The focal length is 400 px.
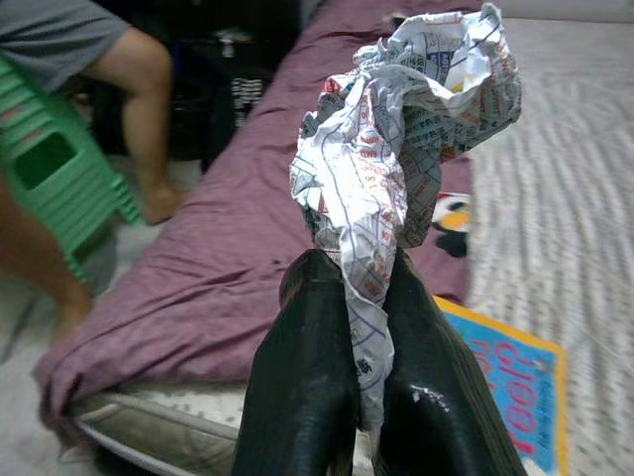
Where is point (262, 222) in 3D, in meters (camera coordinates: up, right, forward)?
(0.020, -0.078, 0.582)

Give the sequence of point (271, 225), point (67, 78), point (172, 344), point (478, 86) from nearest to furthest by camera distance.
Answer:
point (478, 86) → point (172, 344) → point (271, 225) → point (67, 78)

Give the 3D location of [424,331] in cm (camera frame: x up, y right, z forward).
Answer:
(-1.5, 1.7, 6.2)

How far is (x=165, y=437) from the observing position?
408 mm

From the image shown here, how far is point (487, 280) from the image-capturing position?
519 millimetres

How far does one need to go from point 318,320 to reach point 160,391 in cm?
42.2

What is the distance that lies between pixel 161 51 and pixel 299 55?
318mm

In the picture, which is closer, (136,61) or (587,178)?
(587,178)

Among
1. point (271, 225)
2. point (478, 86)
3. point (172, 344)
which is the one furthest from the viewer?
point (271, 225)

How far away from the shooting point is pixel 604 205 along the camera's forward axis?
1.992 ft

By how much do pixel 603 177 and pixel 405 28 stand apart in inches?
28.79

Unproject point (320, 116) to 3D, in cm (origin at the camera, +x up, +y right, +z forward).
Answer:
(2.8, 0.1, 9.5)

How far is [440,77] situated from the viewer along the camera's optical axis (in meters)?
0.085

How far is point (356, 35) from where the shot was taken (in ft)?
3.270

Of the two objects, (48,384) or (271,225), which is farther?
(271,225)

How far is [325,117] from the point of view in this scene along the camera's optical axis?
0.093m

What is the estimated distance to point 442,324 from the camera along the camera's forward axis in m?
0.066

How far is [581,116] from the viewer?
789 mm

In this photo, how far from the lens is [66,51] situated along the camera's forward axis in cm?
83.7

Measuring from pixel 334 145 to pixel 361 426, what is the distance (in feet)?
0.165

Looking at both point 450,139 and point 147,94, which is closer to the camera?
point 450,139

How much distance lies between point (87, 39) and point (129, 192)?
415 mm
